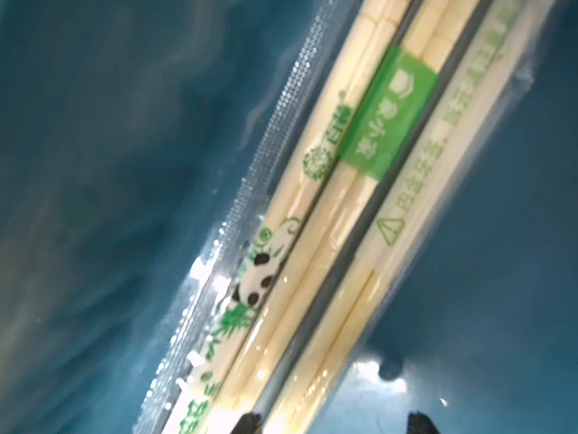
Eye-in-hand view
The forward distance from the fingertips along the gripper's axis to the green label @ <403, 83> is 2.6 centimeters.
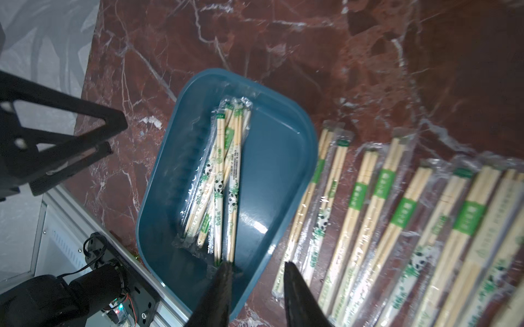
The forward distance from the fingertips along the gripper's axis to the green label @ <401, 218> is 7.9 centimeters.
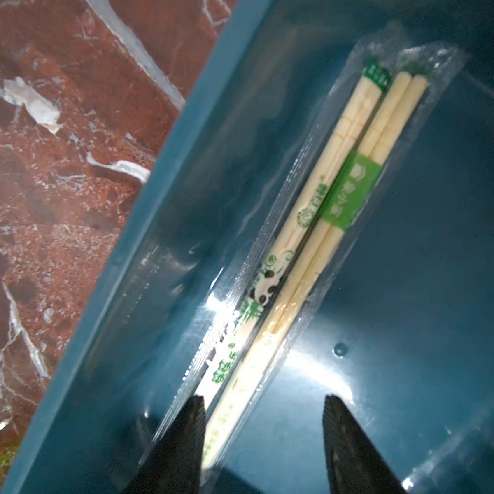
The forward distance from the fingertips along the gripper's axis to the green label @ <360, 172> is 4.4 centimeters.
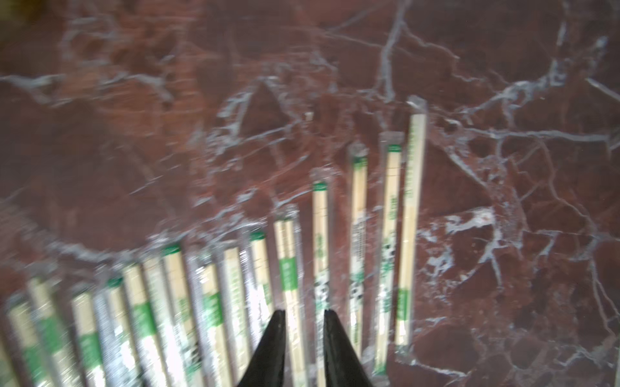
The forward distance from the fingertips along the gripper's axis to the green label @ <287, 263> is 8.0 centimeters.
